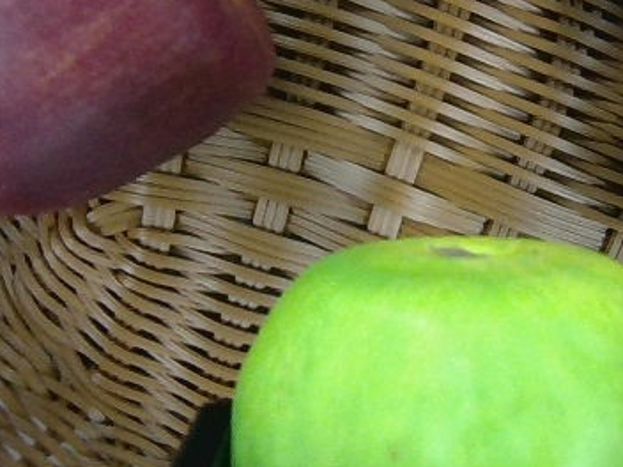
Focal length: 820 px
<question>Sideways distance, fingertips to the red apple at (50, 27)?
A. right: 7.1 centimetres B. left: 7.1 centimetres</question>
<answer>B.</answer>
